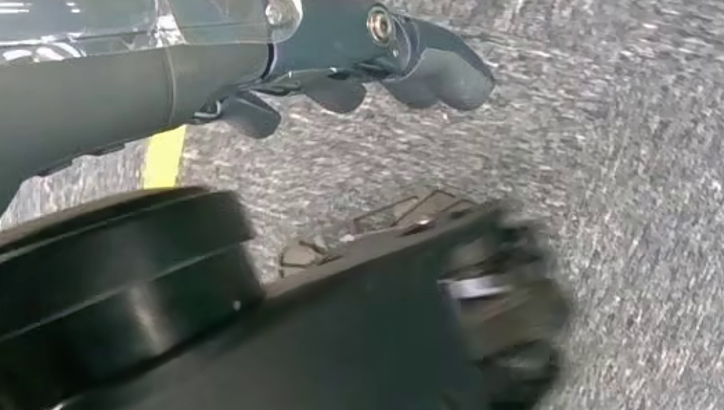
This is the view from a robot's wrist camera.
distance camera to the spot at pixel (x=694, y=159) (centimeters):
39
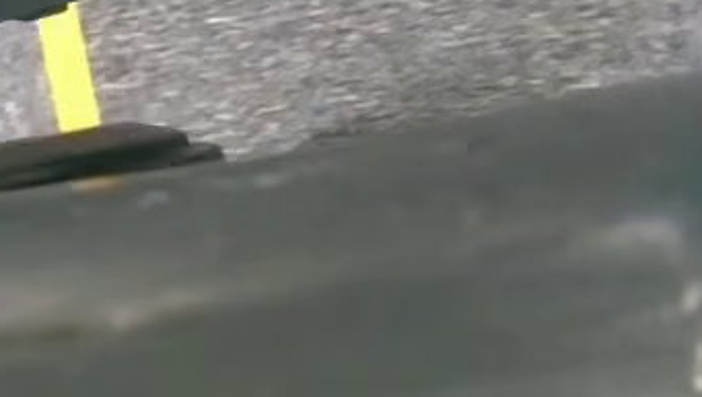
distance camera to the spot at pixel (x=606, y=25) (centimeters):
41
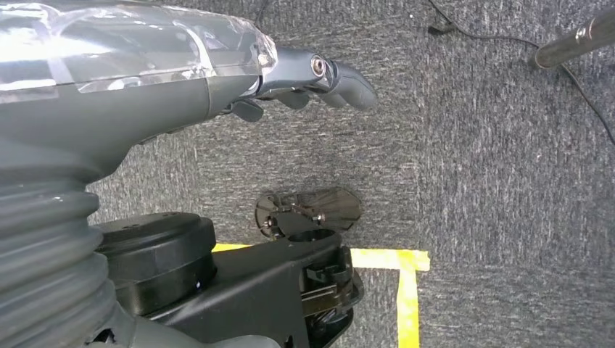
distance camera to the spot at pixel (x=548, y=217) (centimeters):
37
